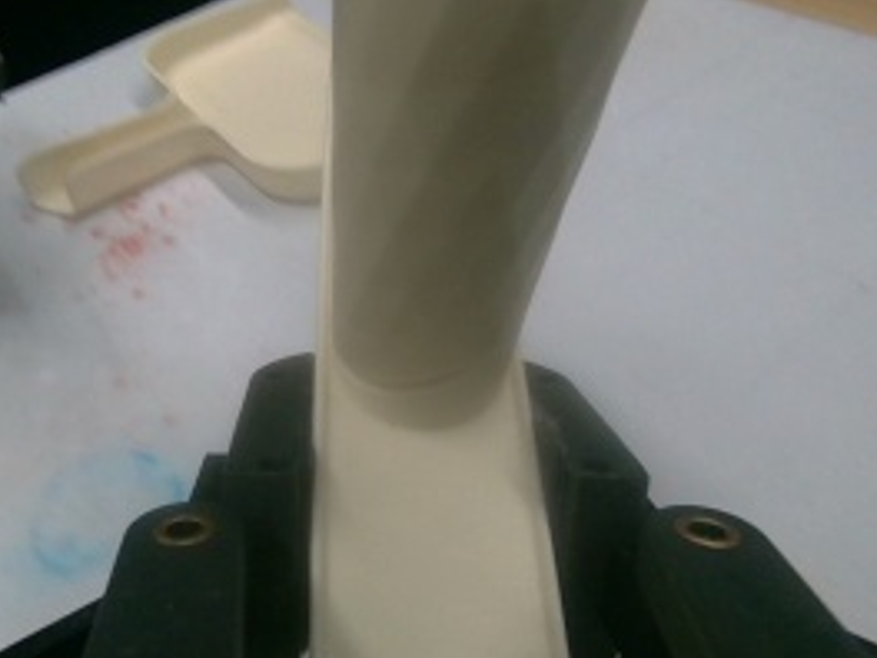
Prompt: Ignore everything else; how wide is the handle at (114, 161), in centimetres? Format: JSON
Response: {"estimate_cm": 2.9}

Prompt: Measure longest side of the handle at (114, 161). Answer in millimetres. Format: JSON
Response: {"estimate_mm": 85}

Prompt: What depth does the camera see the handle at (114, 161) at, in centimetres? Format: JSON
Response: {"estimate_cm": 31.8}

